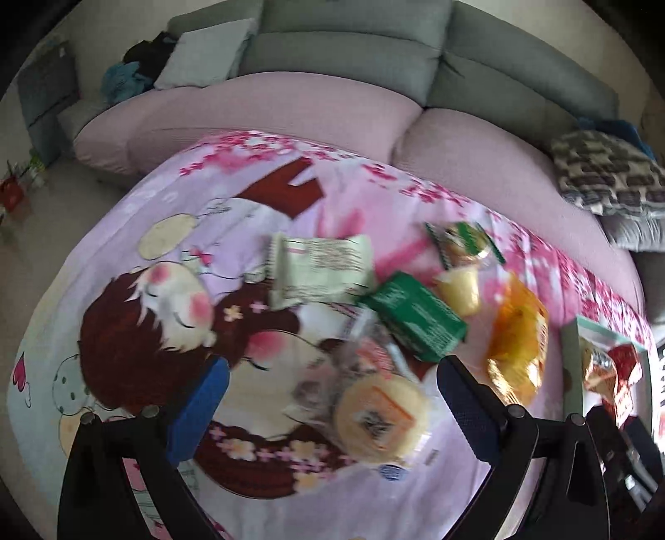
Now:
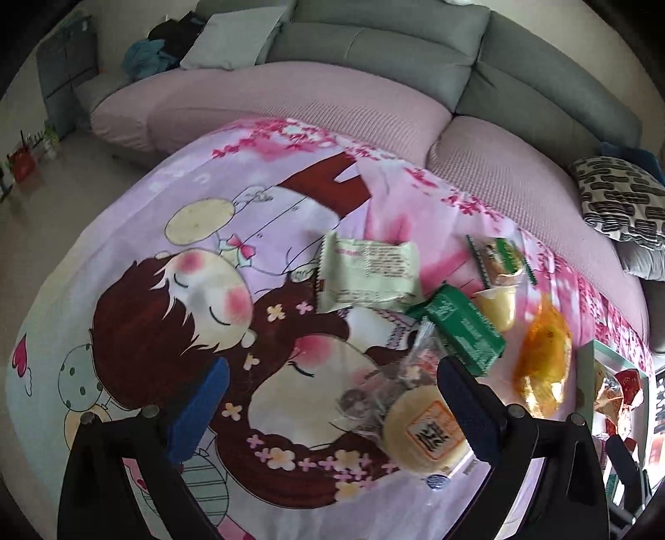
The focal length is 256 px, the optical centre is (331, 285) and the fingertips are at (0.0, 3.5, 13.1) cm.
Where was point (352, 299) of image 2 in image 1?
[298, 294]
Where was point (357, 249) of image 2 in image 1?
[304, 246]
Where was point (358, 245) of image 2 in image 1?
[306, 243]
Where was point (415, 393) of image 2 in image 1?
[361, 382]
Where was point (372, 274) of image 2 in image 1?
[319, 269]
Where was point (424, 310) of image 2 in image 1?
[371, 299]
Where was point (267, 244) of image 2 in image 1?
[225, 251]
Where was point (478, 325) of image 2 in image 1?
[433, 310]
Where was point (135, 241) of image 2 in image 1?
[113, 260]
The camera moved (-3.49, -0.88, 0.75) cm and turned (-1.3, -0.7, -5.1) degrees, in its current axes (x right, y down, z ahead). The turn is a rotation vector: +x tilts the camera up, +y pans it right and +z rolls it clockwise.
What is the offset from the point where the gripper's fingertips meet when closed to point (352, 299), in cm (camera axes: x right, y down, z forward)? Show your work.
Match in image 1: (298, 294)
Lens distortion: small
Corrected for the turn = (298, 294) rotated by (1.3, 0.7, 5.1) degrees = (301, 285)
Disparity in x = 301 − 352 = -51 px
Pixels from centre = 301 − 331 = -30 px
Depth = (focal length × move right − pixels from centre × move ahead) ÷ disparity = (256 × (-3.49) − (-30) × 0.75) ÷ (-51) = (-893.44 − (-22.5)) ÷ (-51) = -870.94 ÷ (-51) = 17.1 cm
Right of the camera = (x − centre x) × depth ÷ focal length = (352 − 331) × 17.1 ÷ 256 = 1.4 cm
Down from the camera = (y − centre y) × depth ÷ focal length = (299 − 285) × 17.1 ÷ 256 = 0.9 cm
From the fingertips = (right, down, depth) − fingertips = (1.4, 0.9, 17.1) − (0.0, 3.5, 13.1) = (1.4, -2.6, 4.0) cm
Between the fingers? no
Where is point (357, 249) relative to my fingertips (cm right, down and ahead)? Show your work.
Match in image 1: (304, 246)
Lens distortion: small
Corrected for the turn = (304, 246) rotated by (1.3, 0.7, 5.1) degrees = (311, 238)
Disparity in x = 311 − 357 = -46 px
Pixels from centre = 311 − 331 = -20 px
Depth = (focal length × move right − pixels from centre × move ahead) ÷ disparity = (256 × (-3.49) − (-20) × 0.75) ÷ (-46) = (-893.44 − (-15)) ÷ (-46) = -878.44 ÷ (-46) = 19.1 cm
Right of the camera = (x − centre x) × depth ÷ focal length = (357 − 331) × 19.1 ÷ 256 = 1.9 cm
Down from the camera = (y − centre y) × depth ÷ focal length = (249 − 285) × 19.1 ÷ 256 = -2.7 cm
From the fingertips = (right, down, depth) − fingertips = (1.9, -2.7, 19.1) − (0.0, 3.5, 13.1) = (1.9, -6.2, 6.0) cm
Between the fingers? no
